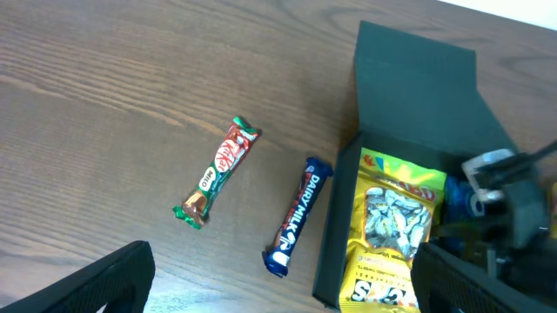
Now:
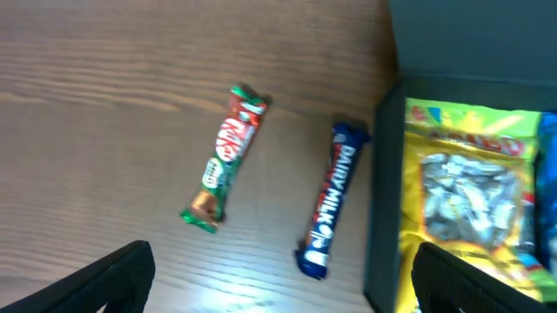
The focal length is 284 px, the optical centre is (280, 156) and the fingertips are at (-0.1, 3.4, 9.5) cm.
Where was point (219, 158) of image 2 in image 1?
[215, 168]
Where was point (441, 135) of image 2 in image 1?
[382, 178]
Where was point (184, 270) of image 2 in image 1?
[163, 261]
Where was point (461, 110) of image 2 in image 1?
[397, 163]
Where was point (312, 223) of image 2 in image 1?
[282, 230]
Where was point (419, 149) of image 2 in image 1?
[366, 182]
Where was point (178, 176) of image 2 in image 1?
[173, 178]
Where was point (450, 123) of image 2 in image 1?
[389, 171]
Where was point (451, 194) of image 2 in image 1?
[385, 217]
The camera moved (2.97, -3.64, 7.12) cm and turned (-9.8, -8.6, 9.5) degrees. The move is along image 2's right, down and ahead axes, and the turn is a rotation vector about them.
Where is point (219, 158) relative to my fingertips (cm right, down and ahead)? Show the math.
Same point in image 1: (215, 168)
Lens distortion: small
Corrected for the turn = (215, 168) rotated by (9.8, 8.6, -9.5) degrees = (257, 127)
Shift in x = 257 − 219 = 38 px
Pixels from centre = 257 − 280 = -23 px
Depth = (focal length × move right − pixels from centre × move ahead) ÷ shift = (284 × 2.97 − (-23) × 7.12) ÷ 38 = (843.48 − (-163.76)) ÷ 38 = 1007.24 ÷ 38 = 26.5 cm
Right of the camera = (x − centre x) × depth ÷ focal length = (219 − 280) × 26.5 ÷ 284 = -5.7 cm
Down from the camera = (y − centre y) × depth ÷ focal length = (158 − 156) × 26.5 ÷ 284 = 0.2 cm
Offset = (right, down, depth) − fingertips = (-5.7, 0.2, 26.5) − (-0.1, 3.4, 9.5) = (-5.6, -3.2, 17.0) cm
Would closing now pinch that exact spot? no
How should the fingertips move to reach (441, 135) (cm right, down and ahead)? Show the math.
Same point in image 1: (382, 178)
Lens distortion: small
Corrected for the turn = (382, 178) rotated by (9.8, 8.6, -9.5) degrees = (432, 107)
Shift in y = 107 − 135 = -28 px
Pixels from centre = 107 − 156 = -49 px
Depth = (focal length × move down − pixels from centre × move ahead) ÷ shift = (284 × (-3.64) − (-49) × 7.12) ÷ (-28) = (-1033.76 − (-348.88)) ÷ (-28) = -684.88 ÷ (-28) = 24.5 cm
Right of the camera ≈ 14.0 cm
Down from the camera ≈ -1.9 cm
Offset = (right, down, depth) − fingertips = (14.0, -1.9, 24.5) − (-0.1, 3.4, 9.5) = (14.1, -5.3, 15.0) cm
Would closing now pinch that exact spot? no
